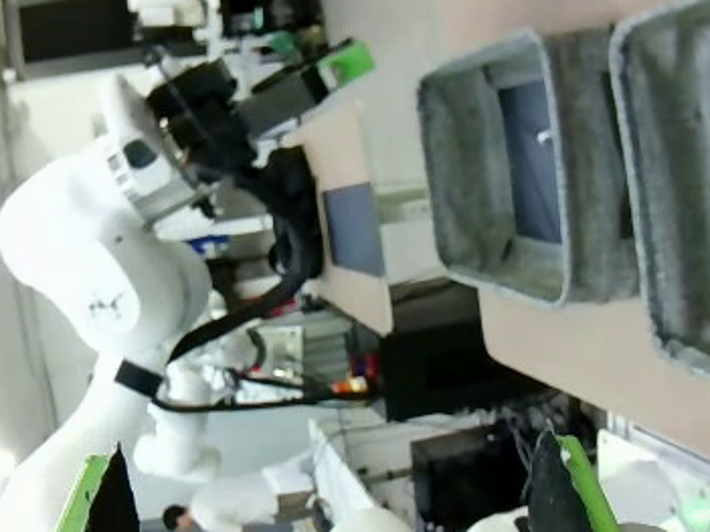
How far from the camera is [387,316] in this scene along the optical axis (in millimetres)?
1865

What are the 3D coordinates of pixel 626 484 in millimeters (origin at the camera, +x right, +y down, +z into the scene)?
(326, 255, 821)

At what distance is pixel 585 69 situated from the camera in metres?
0.539

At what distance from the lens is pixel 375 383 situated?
6.353ft

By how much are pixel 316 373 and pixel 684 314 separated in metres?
1.780

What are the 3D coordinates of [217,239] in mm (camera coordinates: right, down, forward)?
(-984, -190, 5286)

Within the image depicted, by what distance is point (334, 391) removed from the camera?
1.978 metres

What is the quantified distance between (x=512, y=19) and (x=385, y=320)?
3.952 ft

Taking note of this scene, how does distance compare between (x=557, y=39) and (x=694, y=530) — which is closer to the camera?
(x=557, y=39)

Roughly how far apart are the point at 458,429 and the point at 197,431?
1451 mm

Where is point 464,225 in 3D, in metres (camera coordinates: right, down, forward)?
(0.121, -0.044, 0.818)

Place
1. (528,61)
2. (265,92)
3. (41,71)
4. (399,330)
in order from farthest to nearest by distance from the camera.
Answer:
(41,71) > (399,330) > (528,61) > (265,92)

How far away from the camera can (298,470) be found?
2899 millimetres

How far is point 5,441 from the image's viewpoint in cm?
399.6

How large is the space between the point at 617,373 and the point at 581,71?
27.5 centimetres

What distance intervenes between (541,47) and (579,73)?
38mm

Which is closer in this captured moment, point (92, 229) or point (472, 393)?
point (92, 229)

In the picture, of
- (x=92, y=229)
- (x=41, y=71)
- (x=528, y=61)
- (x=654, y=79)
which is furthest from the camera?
(x=41, y=71)

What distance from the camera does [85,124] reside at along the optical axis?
17.363ft

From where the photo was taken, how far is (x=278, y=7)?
4.560m

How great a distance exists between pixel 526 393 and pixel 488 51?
145.7 centimetres

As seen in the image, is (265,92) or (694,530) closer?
(265,92)

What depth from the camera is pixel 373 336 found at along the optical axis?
198.6 cm
